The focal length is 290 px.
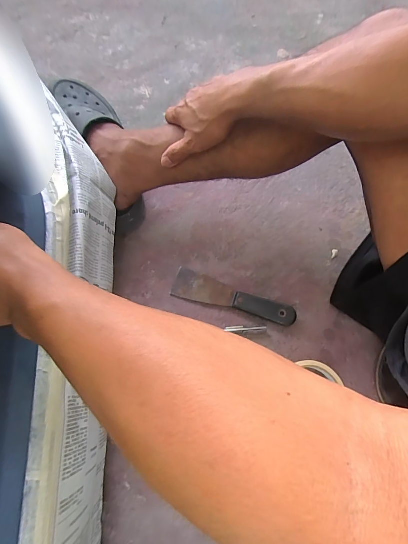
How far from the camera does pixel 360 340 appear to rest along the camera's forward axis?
448 mm

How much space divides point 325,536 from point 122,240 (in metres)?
0.466

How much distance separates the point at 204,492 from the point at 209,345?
0.206ft

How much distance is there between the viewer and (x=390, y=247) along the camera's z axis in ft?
1.197

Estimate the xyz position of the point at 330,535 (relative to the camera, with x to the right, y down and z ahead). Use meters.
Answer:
(0.042, 0.088, 0.098)

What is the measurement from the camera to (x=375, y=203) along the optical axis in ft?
1.186

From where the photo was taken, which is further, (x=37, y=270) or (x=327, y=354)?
(x=327, y=354)

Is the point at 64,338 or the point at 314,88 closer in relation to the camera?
the point at 64,338

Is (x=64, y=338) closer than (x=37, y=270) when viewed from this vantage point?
Yes

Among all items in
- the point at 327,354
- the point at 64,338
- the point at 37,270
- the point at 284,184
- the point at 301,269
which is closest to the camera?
the point at 64,338

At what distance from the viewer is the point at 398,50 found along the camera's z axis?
248 mm

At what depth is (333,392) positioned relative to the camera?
142 mm

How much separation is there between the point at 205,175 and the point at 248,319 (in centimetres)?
23.0

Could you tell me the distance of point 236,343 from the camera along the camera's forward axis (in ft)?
0.536

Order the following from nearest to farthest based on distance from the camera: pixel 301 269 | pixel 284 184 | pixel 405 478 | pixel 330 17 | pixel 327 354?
pixel 405 478 → pixel 327 354 → pixel 301 269 → pixel 284 184 → pixel 330 17

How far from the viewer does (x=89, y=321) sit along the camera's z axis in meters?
0.162

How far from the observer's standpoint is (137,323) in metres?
0.161

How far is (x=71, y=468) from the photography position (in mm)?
259

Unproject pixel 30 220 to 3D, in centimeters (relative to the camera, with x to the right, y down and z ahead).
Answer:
(-16.6, -4.9, 28.1)

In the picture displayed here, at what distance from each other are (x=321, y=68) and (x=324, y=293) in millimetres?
311

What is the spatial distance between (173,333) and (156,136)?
359mm

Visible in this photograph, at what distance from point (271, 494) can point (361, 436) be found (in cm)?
4.6

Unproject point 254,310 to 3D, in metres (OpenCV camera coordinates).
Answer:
(0.078, 0.060, 0.454)
